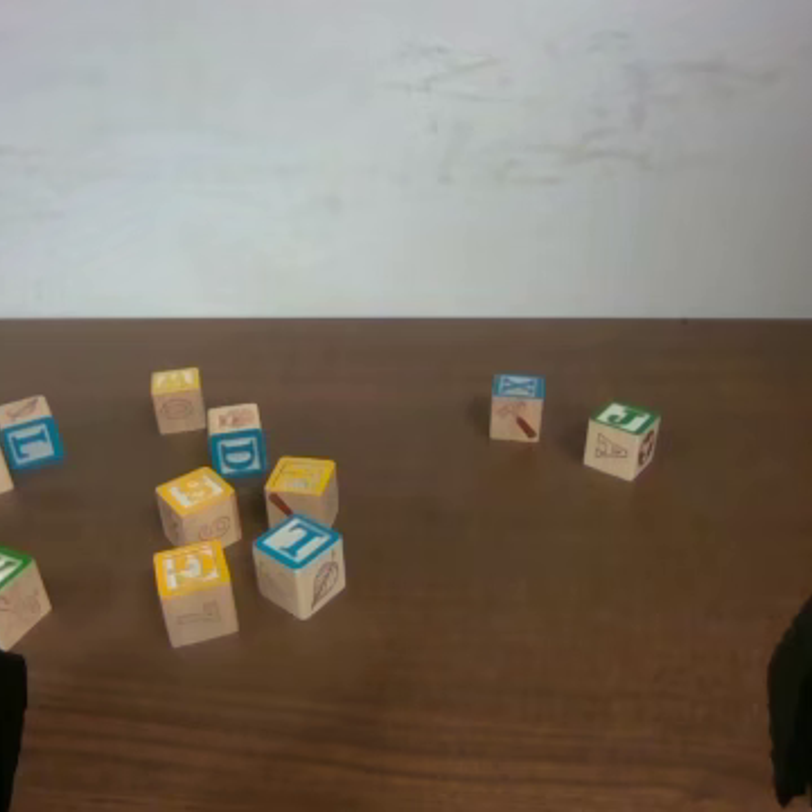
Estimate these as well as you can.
Planning a pinch grasp on the cube located at x=298, y=549: how wide is it? Roughly is fine. Tell me briefly. About 4 cm, judging by the image.
